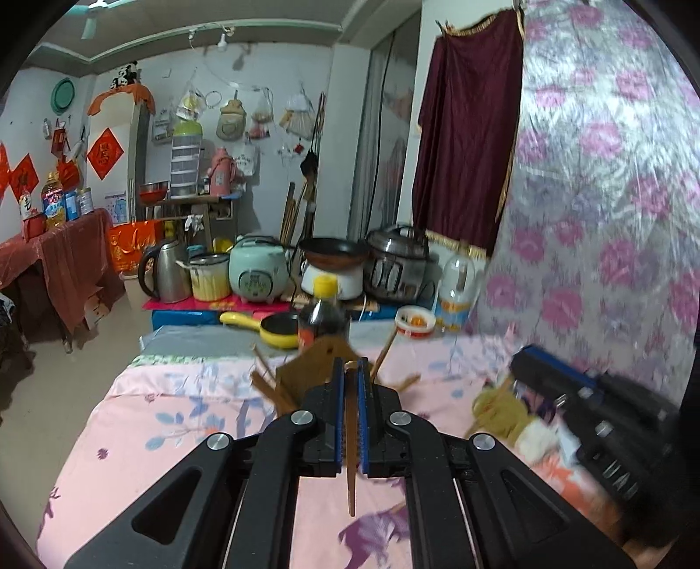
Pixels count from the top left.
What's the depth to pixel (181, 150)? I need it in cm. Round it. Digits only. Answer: 151
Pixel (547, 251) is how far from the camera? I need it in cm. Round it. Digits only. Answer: 53
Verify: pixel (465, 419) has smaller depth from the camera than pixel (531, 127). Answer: yes
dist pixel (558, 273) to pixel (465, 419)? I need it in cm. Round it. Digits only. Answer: 41
